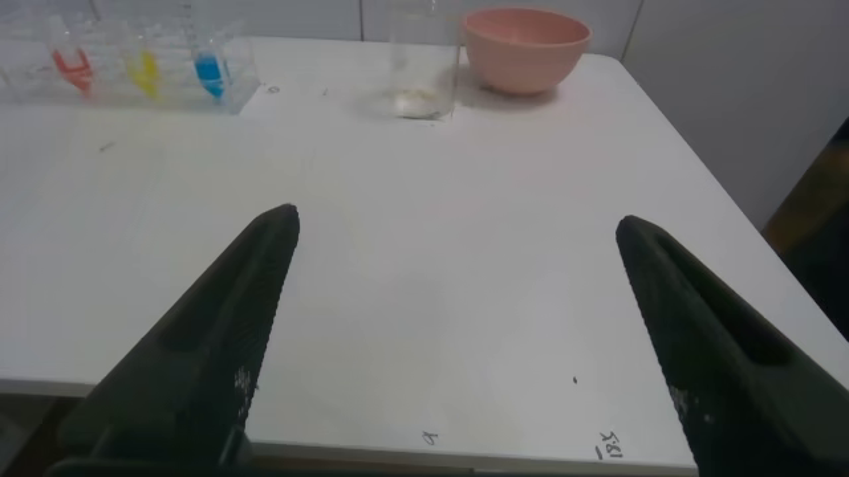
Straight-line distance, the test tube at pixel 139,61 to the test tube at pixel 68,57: 9 cm.
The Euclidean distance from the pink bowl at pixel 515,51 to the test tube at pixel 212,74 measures 32 cm.
